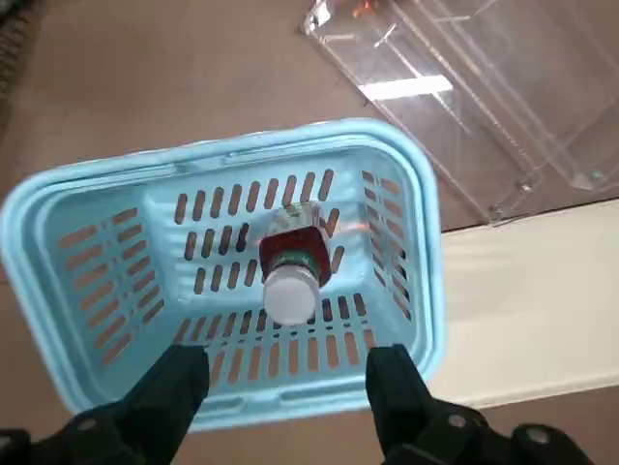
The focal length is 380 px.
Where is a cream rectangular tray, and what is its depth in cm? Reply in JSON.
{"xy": [532, 300], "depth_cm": 48.5}
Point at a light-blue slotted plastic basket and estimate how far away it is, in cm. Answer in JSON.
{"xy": [149, 209], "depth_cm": 44.0}
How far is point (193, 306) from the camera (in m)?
0.48
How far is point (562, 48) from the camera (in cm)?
40.3
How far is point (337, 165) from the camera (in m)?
0.43
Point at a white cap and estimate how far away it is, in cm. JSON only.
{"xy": [291, 296], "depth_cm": 25.8}
